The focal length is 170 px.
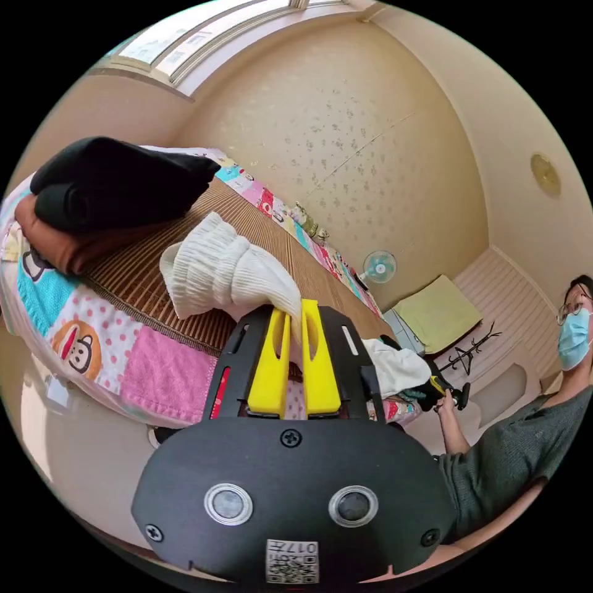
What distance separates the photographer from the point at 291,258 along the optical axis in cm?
82.3

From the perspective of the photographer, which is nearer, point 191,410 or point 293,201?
point 191,410

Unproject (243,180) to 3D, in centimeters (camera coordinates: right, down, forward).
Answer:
(-44.3, -96.7, 113.1)

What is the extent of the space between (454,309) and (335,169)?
101.28 inches

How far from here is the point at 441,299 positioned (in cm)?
225.1

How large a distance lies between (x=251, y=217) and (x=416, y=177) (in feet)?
6.68

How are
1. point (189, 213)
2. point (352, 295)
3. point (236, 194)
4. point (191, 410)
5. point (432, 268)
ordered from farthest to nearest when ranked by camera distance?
1. point (432, 268)
2. point (352, 295)
3. point (236, 194)
4. point (189, 213)
5. point (191, 410)

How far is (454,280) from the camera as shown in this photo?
252.0 cm

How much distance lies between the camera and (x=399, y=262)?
2239mm

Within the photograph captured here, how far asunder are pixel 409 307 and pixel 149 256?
3.13m

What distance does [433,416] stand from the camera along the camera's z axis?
5.805 feet

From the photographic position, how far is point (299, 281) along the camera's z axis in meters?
0.73

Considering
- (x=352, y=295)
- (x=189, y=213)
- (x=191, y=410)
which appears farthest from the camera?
(x=352, y=295)

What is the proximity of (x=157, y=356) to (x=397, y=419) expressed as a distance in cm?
99.5

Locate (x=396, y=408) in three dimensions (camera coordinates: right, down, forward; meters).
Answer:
(0.457, 0.495, 0.653)

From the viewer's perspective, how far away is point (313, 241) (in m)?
1.66

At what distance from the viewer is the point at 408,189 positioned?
1.55m

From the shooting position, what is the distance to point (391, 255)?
5.929 feet

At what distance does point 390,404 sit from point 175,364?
0.79 meters

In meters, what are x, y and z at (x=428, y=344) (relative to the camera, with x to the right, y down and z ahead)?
(1.885, 0.600, 2.080)

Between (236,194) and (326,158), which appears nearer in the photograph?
(236,194)

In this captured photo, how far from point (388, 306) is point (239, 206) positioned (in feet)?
9.30

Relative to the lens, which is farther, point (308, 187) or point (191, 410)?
point (308, 187)
